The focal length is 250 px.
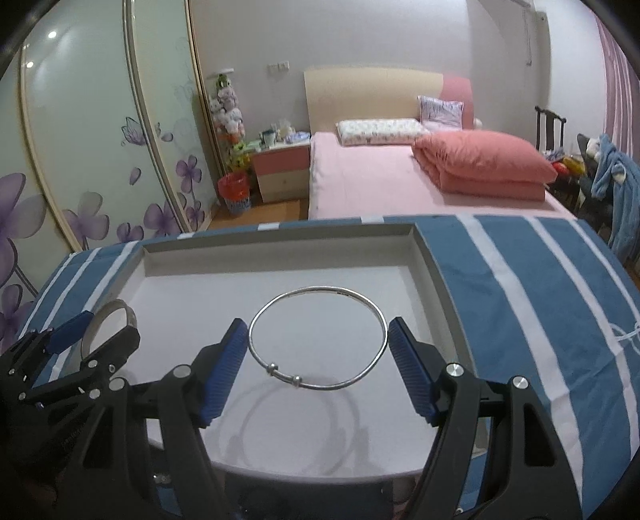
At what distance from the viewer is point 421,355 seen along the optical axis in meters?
0.08

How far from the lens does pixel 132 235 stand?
39.91 inches

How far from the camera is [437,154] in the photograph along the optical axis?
37.94 inches

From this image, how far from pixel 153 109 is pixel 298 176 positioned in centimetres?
120.2

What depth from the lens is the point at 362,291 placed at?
0.693 feet

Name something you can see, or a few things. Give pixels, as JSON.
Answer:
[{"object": "cuff", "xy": [123, 309]}, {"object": "thin silver bangle", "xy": [320, 288]}]

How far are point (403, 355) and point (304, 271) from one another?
15.6 cm

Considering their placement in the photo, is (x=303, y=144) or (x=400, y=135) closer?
(x=400, y=135)

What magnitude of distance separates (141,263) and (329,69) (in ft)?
6.56

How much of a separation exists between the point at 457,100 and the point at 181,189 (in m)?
2.34

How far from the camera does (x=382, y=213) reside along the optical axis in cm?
88.8

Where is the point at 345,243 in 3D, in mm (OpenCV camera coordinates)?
(26, -18, 239)

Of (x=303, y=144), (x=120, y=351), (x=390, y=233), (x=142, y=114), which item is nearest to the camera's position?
(x=120, y=351)

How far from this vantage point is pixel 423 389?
0.07 metres

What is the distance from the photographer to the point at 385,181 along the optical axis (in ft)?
3.57

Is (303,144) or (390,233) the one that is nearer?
(390,233)

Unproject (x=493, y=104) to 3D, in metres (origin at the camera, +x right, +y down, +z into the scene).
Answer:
(1.694, -1.520, 1.566)

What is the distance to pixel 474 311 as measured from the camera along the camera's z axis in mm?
179
